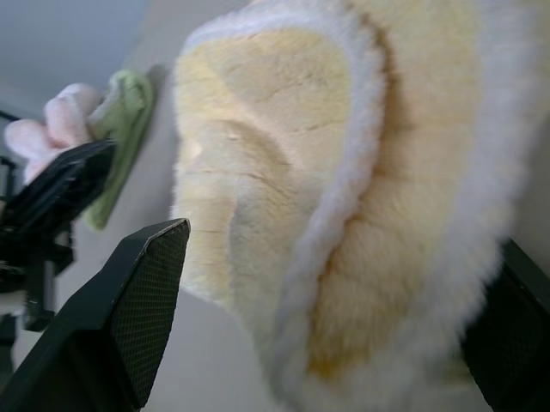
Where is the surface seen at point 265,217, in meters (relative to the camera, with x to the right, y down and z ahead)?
(-0.001, 0.004, 0.099)

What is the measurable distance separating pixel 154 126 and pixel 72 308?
0.301m

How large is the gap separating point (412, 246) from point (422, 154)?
19 millimetres

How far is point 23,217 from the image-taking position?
181 mm

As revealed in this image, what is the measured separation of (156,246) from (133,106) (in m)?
0.317

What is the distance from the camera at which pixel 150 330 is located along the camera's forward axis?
7.2cm

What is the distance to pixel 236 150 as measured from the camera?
11.7 centimetres

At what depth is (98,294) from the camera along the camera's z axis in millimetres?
62

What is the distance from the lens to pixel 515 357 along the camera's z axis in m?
0.062

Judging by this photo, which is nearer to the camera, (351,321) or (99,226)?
(351,321)

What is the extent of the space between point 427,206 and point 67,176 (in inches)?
7.04

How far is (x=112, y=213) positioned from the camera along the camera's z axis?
14.54 inches

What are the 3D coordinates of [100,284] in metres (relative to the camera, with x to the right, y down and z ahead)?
(-0.033, 0.015, 0.064)

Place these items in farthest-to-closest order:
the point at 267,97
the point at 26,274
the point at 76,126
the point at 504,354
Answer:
the point at 76,126
the point at 26,274
the point at 267,97
the point at 504,354

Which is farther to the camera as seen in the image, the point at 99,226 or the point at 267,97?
the point at 99,226

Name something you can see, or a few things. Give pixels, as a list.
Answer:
- towel (345, 197)

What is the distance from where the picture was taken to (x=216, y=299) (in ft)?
0.362

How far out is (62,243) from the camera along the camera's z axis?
7.80 inches
